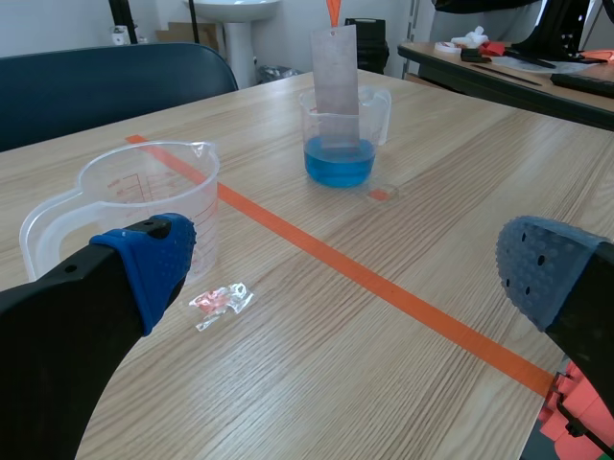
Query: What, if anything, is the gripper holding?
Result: Nothing; its jaws are open.
Query: How far is it from pixel (268, 411) over to the point at pixel (335, 84)? Tell me briefly.
Result: Around 0.310 meters, point to point.
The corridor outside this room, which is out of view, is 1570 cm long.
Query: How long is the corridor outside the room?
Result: 1570 cm
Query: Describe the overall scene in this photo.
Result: A light wood-look table holds two clear plastic measuring jugs, one of them containing blue liquid with a flat greyish strip standing in it. An orange stripe runs diagonally across the tabletop, and a small crumpled clear wrapper lies near the front jug. Behind the table are a dark blue chair back, a white pedestal sink and another desk with assorted items on it.
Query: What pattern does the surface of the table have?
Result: It has a streaky wood-grain pattern.
Query: Tell me if pixel (268, 411) is farther away than pixel (460, 237). (Y/N)
Result: N
